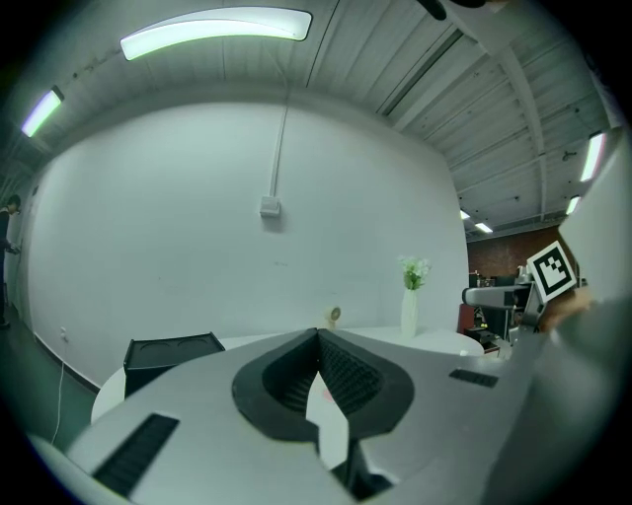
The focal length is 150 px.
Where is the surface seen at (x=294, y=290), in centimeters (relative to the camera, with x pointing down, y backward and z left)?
(17.2, -69.0, 10.4)

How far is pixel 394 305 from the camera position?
0.832 meters

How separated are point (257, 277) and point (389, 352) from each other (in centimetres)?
66.4

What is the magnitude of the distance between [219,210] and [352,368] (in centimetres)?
80.4

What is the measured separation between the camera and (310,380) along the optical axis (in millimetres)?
90

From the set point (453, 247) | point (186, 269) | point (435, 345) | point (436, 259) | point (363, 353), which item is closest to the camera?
point (363, 353)

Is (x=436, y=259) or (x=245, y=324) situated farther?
(x=436, y=259)

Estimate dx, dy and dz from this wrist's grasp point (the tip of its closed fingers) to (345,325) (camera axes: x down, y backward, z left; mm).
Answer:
(323, -620, -141)

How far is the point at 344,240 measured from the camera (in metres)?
0.793

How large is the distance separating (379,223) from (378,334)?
63.4 cm

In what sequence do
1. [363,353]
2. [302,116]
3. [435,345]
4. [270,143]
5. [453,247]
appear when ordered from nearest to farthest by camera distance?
[363,353], [435,345], [270,143], [302,116], [453,247]

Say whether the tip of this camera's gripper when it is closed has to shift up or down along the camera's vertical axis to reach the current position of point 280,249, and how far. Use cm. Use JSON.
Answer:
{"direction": "up", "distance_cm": 7.9}

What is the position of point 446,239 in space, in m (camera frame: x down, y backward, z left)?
(-0.137, -1.091, -1.172)

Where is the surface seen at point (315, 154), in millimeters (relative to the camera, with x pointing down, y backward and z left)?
(-623, -823, 8)

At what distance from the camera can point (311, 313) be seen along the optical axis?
0.696 metres

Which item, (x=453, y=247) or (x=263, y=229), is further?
(x=453, y=247)

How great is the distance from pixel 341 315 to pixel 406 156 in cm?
143.9

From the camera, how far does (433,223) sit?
105.1cm

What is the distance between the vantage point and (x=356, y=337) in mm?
94

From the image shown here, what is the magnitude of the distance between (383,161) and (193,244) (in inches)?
53.09

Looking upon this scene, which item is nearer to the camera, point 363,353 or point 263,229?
point 363,353

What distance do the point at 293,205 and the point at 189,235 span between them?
1.780 feet

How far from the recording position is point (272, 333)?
62.6 cm

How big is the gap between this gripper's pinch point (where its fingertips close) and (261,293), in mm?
611

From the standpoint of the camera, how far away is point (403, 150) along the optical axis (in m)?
1.099

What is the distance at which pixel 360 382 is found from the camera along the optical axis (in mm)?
59

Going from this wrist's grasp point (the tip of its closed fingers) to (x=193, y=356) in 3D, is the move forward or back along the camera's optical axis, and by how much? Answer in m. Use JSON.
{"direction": "forward", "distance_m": 0.149}
